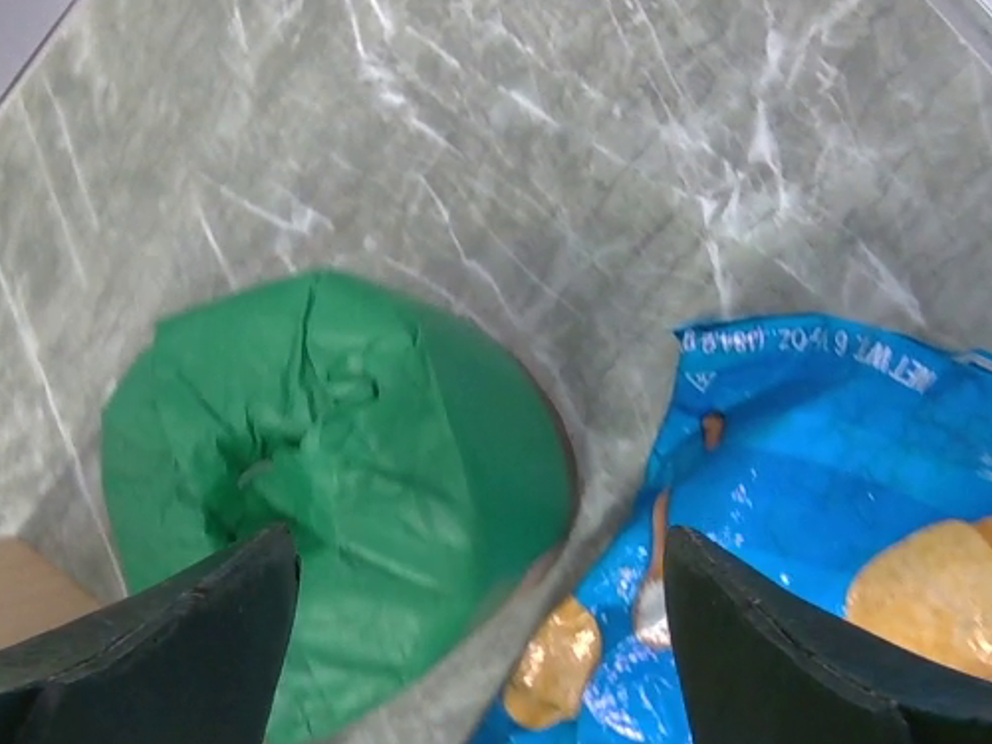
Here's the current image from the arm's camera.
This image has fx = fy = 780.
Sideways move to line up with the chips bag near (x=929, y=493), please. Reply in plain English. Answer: Should be 124 mm right.
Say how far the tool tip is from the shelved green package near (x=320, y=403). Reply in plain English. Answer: It measures 58 mm.
